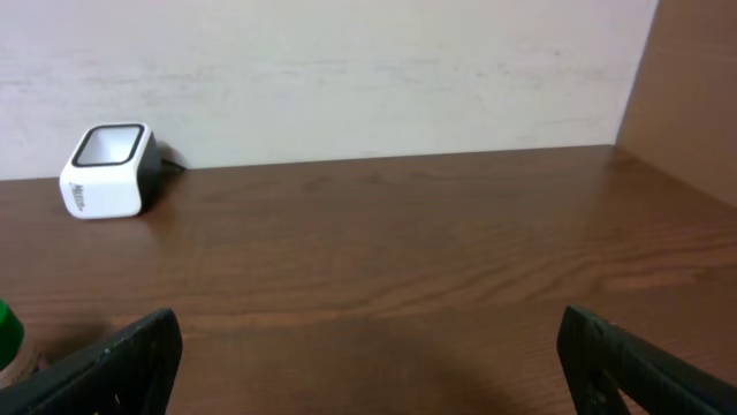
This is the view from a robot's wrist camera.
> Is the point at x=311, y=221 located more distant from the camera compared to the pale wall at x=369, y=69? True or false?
False.
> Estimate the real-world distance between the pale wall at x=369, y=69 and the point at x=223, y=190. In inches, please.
10.8 inches.
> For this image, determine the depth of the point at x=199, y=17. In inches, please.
19.5 inches.
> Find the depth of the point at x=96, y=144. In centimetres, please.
47.9 centimetres.
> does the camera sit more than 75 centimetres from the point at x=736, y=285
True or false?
False.
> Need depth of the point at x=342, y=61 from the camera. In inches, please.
21.5 inches.
